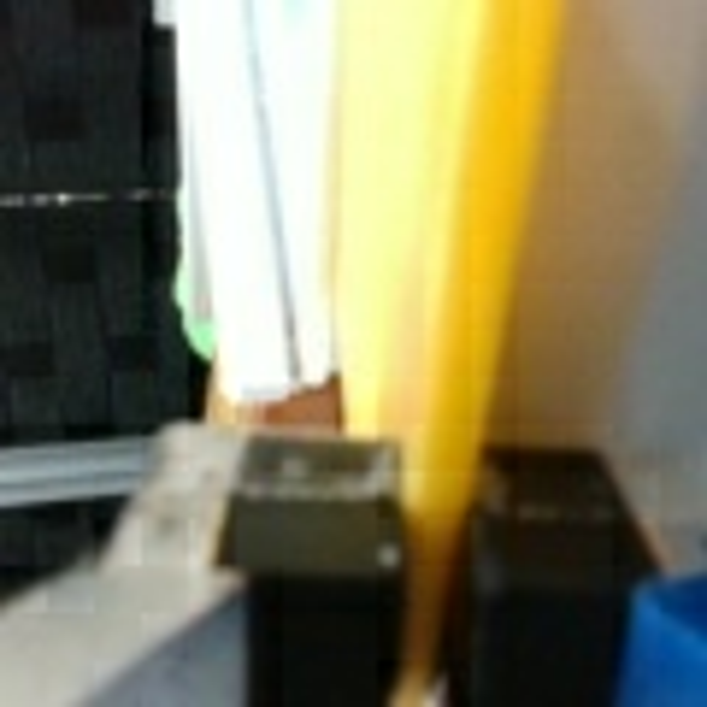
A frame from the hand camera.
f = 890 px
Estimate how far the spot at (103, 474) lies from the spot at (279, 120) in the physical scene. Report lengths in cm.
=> Around 43.6 centimeters
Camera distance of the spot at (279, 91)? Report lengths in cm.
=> Around 13.8 centimeters
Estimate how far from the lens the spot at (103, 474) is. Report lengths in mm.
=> Around 535 millimeters
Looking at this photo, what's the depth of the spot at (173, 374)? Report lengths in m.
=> Around 0.710 meters
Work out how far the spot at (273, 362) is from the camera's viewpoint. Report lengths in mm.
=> Around 124 millimeters
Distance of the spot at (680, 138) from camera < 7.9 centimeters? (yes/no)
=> Yes
